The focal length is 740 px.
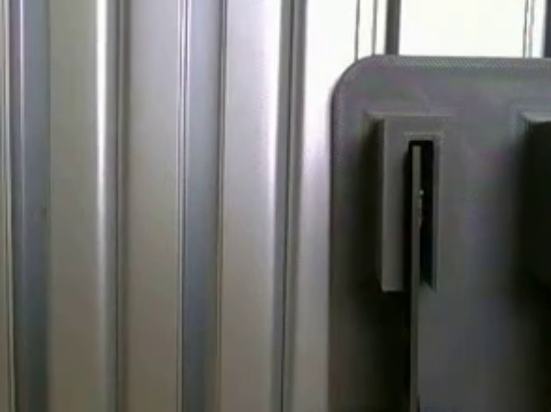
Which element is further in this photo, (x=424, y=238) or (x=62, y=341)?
(x=62, y=341)

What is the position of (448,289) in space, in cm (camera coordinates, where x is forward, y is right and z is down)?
(16.8, 4.0, 1.9)

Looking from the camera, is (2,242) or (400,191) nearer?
(400,191)

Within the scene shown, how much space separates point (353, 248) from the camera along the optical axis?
6.77 inches

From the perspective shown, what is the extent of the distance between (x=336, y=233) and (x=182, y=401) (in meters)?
0.06

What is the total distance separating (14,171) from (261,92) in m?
0.06

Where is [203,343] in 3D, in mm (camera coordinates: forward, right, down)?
(179, -17, 33)

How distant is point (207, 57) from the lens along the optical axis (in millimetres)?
177

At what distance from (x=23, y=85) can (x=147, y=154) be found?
0.03m

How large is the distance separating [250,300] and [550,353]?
72mm

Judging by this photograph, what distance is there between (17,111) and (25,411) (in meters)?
0.07

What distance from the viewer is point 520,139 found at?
16.6cm

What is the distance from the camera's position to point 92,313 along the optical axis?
17.9 centimetres

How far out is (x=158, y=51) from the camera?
0.18 m

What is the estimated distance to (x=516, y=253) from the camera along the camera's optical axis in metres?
0.17

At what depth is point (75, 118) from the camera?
0.18 m

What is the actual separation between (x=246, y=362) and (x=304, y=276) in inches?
0.99

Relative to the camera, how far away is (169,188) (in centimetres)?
17.7

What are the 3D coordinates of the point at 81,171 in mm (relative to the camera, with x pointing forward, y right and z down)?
(178, -45, -8)

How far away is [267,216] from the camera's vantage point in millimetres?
176

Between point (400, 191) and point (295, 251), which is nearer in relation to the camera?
point (400, 191)
